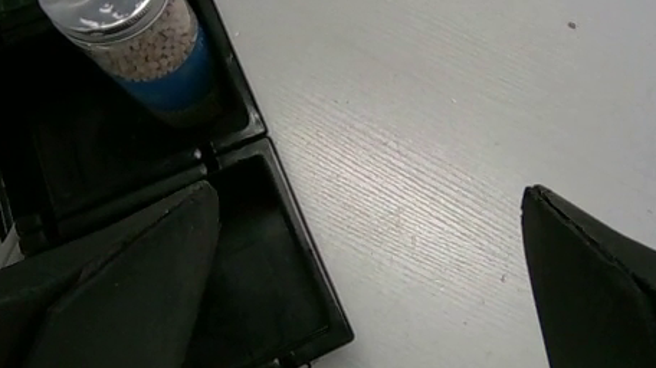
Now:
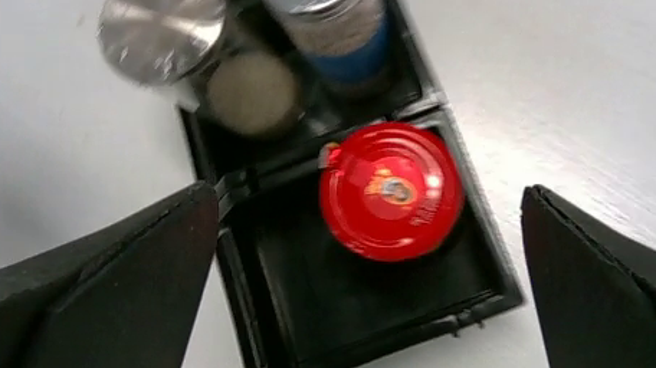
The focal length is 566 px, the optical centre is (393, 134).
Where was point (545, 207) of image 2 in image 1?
on the gripper
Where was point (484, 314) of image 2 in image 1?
[311, 354]
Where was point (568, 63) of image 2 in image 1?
[407, 83]
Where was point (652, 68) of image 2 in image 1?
[486, 84]
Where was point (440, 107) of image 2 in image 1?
[265, 134]
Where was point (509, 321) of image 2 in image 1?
[356, 352]
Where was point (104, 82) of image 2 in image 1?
out of view
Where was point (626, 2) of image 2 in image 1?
[460, 20]
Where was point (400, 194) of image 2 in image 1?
hidden
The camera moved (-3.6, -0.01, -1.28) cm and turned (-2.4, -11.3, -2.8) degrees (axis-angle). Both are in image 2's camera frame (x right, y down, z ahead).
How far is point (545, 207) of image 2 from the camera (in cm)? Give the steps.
In image 1: it moves with the camera, so can't triangulate
Depth ≈ 12.8 cm
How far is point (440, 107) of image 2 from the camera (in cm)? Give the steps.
In image 1: (265, 134)
Lens distortion: small
Corrected for the turn = (265, 134) rotated by (2.4, 11.3, 2.8) degrees = (379, 107)
Disparity in x = 379 - 440 = -61 px
Pixels from centre = 379 - 393 = -14 px
Depth = (focal length * move right - pixels from centre * move ahead) / disparity = (566 * (-3.6) - (-14) * (-1.28)) / (-61) = (-2037.6 - 17.92) / (-61) = -2055.52 / (-61) = 33.7 cm
